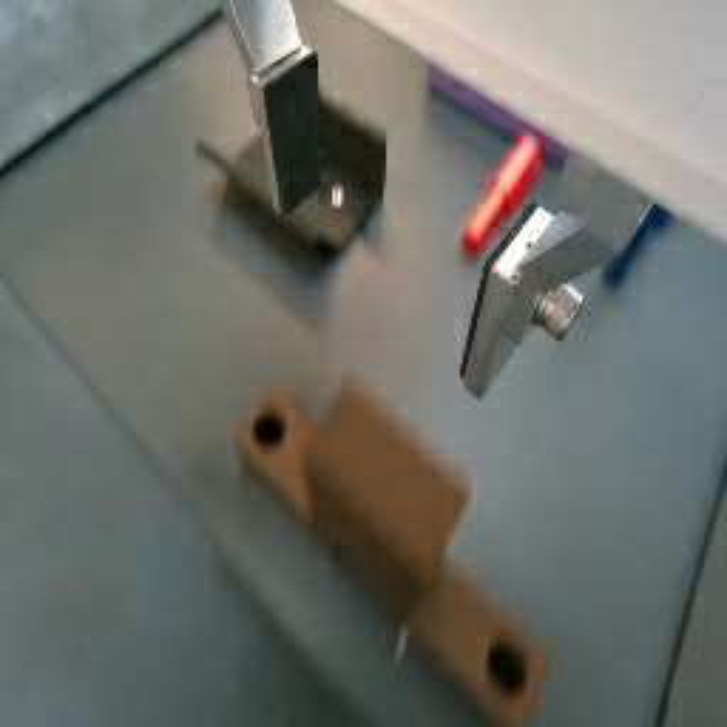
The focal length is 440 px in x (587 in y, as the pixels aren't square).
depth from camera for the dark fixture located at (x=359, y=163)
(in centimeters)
35.1 cm.
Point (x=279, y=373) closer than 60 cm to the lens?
Yes.
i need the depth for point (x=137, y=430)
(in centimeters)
28.3 cm.
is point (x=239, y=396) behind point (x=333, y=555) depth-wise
Yes.
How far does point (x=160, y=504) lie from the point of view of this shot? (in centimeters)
24.6 cm.
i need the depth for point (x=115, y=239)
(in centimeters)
34.8 cm.
